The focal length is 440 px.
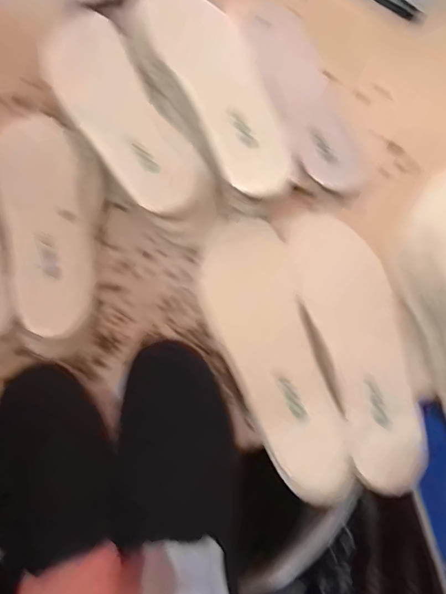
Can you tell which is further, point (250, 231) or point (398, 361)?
point (250, 231)

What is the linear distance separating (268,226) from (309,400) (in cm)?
17.1

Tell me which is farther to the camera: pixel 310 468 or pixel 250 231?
pixel 250 231

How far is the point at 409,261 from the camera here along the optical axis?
428mm

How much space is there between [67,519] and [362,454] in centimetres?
27.9

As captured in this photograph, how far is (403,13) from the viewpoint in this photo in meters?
0.542

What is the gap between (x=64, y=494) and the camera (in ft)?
1.348

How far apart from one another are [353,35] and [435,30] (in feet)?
0.330

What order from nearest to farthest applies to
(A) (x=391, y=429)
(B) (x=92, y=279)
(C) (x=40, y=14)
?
(A) (x=391, y=429), (B) (x=92, y=279), (C) (x=40, y=14)

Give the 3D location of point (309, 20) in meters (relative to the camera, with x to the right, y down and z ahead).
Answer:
(0.106, -0.339, 0.534)

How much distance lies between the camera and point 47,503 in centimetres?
40.4

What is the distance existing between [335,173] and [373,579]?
420 millimetres

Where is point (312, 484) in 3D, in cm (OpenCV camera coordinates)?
(7.6, 16.0, 37.0)

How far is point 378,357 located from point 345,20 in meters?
0.423

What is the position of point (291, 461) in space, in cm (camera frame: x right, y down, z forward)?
(5.9, 14.1, 37.4)

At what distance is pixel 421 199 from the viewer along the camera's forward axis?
451 mm

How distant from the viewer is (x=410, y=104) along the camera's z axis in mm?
498

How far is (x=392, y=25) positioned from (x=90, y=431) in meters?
0.587

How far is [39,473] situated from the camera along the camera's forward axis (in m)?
0.399

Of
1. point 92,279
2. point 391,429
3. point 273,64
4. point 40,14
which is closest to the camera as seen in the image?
point 391,429

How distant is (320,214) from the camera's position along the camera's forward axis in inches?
17.49

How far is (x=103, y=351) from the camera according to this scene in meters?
0.409

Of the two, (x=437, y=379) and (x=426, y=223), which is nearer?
(x=437, y=379)
